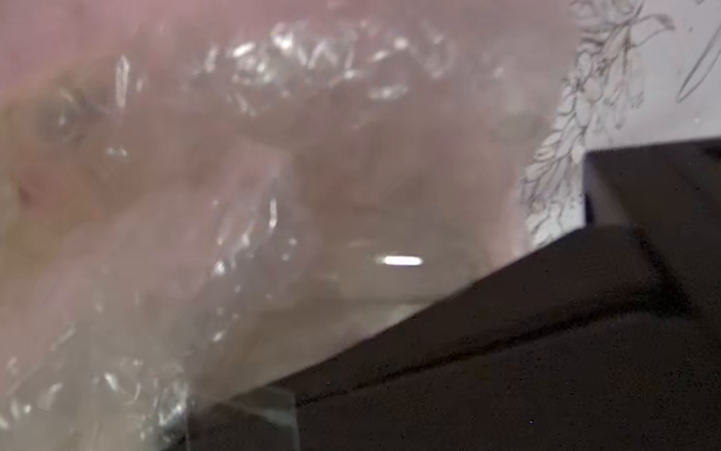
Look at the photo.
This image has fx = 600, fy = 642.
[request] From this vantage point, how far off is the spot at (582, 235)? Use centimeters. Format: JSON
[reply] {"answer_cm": 10.4}
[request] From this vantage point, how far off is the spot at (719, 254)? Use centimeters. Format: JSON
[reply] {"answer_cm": 9.6}
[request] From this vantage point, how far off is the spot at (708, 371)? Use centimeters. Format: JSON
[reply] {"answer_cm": 8.1}
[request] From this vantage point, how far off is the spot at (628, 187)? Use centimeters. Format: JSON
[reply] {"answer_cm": 11.0}
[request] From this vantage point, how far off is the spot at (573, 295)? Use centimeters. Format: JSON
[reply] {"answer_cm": 9.4}
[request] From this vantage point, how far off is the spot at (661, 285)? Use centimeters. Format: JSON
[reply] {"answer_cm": 9.2}
